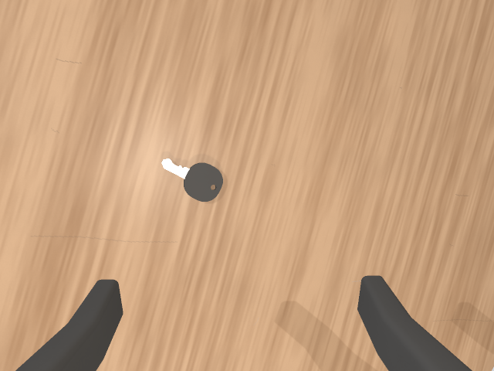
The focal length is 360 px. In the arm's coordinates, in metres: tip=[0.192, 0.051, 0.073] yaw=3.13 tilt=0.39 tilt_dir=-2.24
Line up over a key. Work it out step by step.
Key: pixel (197, 179)
Where the gripper would land: (206, 244)
Gap right in the picture ≈ -0.006 m
Gap up in the picture ≈ 0.048 m
Picture right, in the arm's axes = (cos(yaw), sin(yaw)) = (cos(3.13), sin(3.13)) = (-1.000, 0.012)
Picture up, in the arm's axes = (-sin(yaw), cos(yaw)) = (-0.012, -1.000)
Move = gap right × picture right + gap up × picture up = -0.006 × (-1.000, 0.012) + 0.048 × (-0.012, -1.000) = (0.005, -0.048) m
Goal = tip + move = (0.192, 0.051) + (0.005, -0.048) = (0.197, 0.003) m
Distance to move = √(0.005² + (-0.048)²) = 0.048 m
Lined up before moving (within 0.02 m)? 0.048 ≥ 0.02, so no
